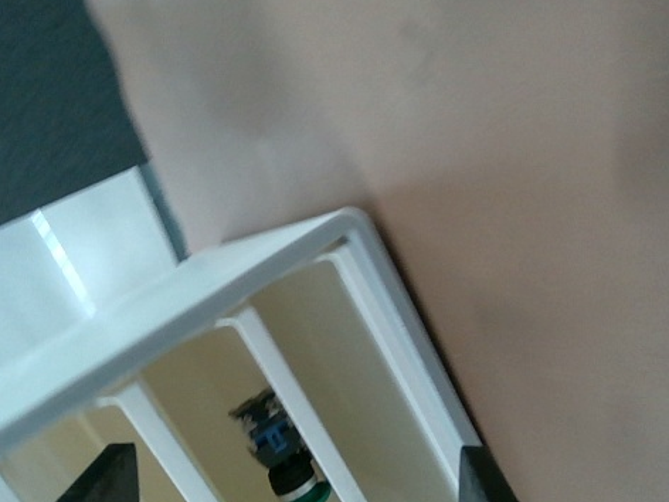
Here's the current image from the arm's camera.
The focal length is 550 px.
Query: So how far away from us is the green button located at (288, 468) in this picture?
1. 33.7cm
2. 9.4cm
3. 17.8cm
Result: 1
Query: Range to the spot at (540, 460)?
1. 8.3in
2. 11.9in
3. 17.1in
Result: 2
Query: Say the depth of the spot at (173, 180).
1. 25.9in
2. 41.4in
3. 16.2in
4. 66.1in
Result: 1
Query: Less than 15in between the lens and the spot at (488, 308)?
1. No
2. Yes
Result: 2
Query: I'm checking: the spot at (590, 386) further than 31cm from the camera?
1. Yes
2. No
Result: 2
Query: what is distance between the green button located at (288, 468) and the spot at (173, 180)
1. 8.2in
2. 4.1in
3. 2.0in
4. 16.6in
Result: 4
